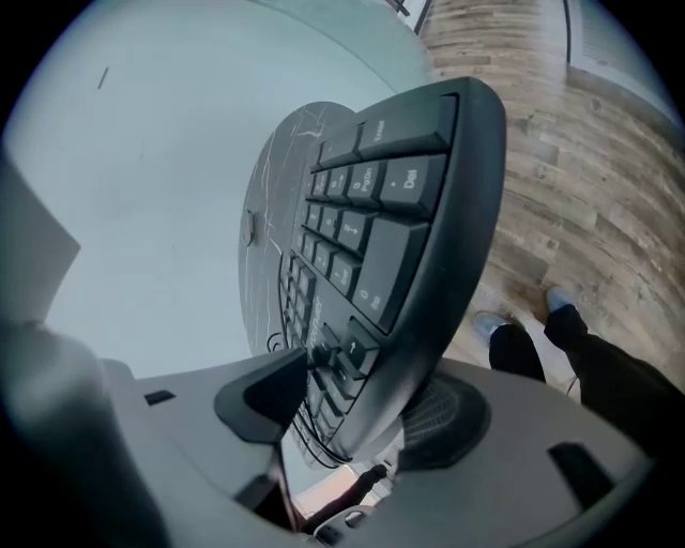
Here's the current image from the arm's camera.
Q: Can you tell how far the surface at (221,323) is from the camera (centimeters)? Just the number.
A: 75.1
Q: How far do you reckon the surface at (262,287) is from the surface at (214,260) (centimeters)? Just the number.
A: 49.7
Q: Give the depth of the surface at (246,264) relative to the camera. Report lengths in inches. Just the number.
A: 18.6
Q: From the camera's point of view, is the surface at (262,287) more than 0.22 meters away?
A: yes
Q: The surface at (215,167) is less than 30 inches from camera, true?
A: yes
